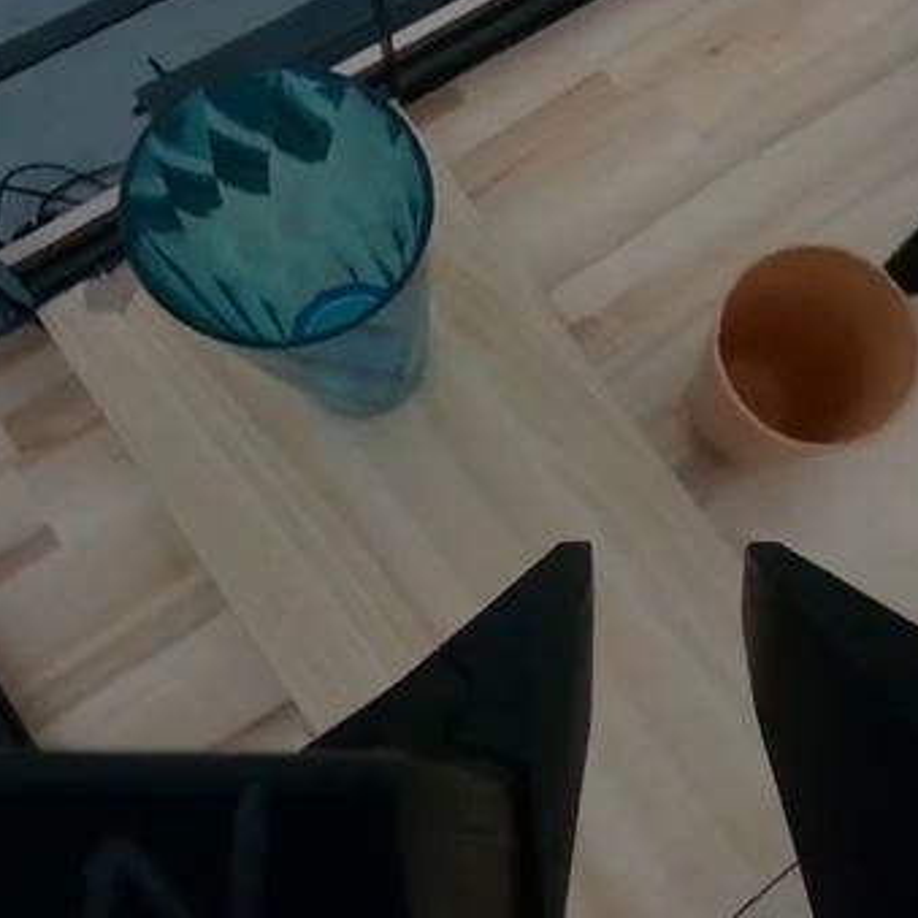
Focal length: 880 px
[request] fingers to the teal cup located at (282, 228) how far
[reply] 28.0 centimeters.
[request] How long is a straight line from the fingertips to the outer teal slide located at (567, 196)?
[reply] I don't see any outer teal slide in this image.
